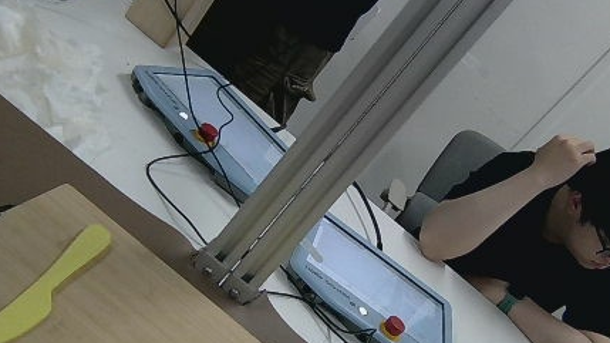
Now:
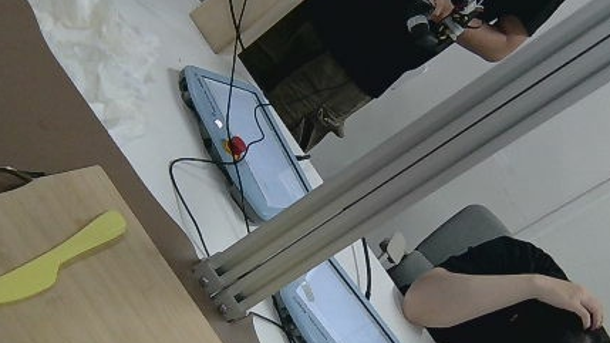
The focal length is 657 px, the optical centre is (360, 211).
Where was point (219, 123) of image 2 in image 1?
[184, 114]
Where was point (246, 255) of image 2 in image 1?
[242, 234]
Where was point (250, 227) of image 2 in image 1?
[241, 207]
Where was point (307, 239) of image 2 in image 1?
[298, 200]
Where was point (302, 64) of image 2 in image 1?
[253, 37]
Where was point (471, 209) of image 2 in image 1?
[460, 137]
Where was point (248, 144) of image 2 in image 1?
[219, 128]
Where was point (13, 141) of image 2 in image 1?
out of view
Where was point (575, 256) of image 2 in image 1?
hidden
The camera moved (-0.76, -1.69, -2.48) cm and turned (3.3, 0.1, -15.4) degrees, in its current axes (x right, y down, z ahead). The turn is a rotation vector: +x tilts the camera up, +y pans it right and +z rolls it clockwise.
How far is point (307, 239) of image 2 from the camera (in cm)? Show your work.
In image 1: (298, 200)
Lens distortion: small
Without the rotation = (298, 200) rotated by (-3.3, -0.1, 15.4) degrees = (297, 221)
Shift in y = 221 - 239 = -18 px
Pixels from centre = 221 - 211 = 10 px
Depth = (focal length * move down - pixels from centre * move ahead) / shift = (657 * (-1.69) - 10 * (-2.48)) / (-18) = (-1110.33 - (-24.8)) / (-18) = -1085.53 / (-18) = 60.3 cm
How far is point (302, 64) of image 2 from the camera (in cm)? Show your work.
In image 1: (253, 37)
Lens distortion: small
Without the rotation = (253, 37) rotated by (-3.3, -0.1, 15.4) degrees = (298, 55)
Shift in y = 55 - 64 = -9 px, too small to triangulate
Depth by eye ~ 158.4 cm
